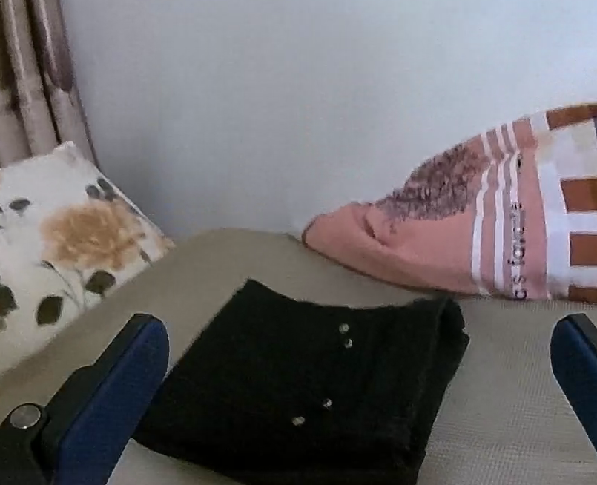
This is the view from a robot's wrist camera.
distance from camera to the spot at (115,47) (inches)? 37.3 inches
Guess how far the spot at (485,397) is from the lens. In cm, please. 34.7 centimetres
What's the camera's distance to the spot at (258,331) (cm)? 46.3 centimetres
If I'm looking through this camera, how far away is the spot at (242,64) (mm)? 804 millimetres
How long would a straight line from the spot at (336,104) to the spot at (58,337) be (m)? 0.588 metres
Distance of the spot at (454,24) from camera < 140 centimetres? yes
